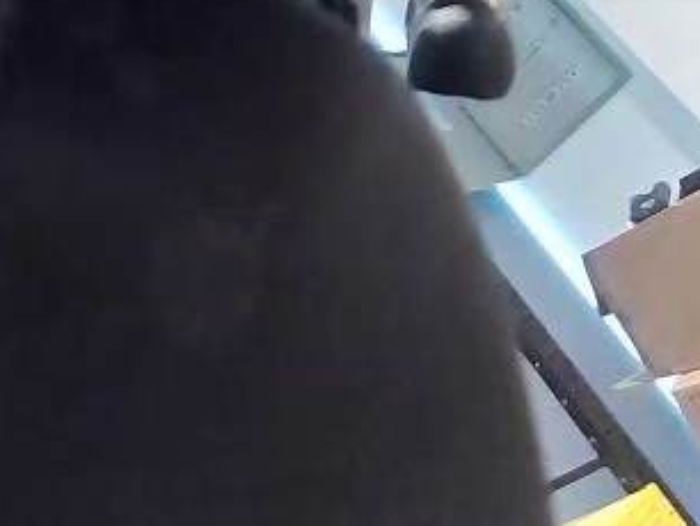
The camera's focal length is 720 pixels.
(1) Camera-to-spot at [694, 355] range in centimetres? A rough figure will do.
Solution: 128
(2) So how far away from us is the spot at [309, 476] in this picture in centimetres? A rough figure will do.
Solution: 8
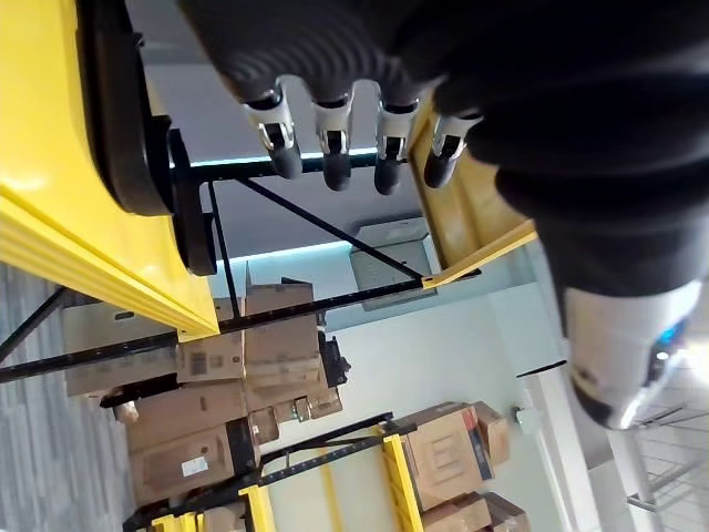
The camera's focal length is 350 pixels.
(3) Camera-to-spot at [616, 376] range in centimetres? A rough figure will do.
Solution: 14
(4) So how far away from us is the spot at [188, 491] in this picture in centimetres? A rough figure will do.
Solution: 136
